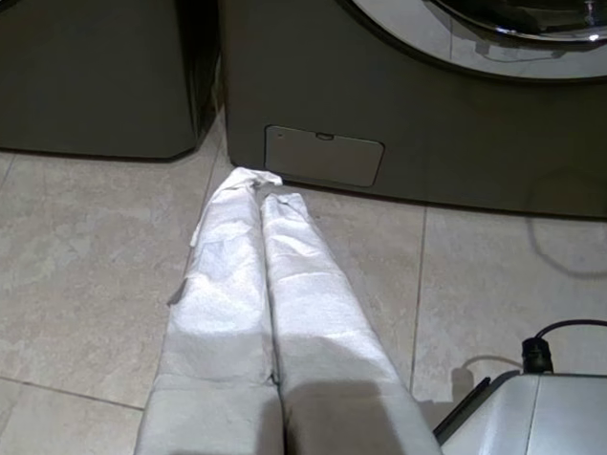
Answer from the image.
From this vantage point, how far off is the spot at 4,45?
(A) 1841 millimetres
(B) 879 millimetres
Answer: B
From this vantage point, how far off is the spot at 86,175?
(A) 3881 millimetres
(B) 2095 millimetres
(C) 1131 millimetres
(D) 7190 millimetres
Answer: C
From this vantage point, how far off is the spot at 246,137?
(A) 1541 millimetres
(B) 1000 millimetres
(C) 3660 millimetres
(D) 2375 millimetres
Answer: B
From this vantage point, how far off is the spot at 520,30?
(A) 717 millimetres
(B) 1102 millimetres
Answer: A
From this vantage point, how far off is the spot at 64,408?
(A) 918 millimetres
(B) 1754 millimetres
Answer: A
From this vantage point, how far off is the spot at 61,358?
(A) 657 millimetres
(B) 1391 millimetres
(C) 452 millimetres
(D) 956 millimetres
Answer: D
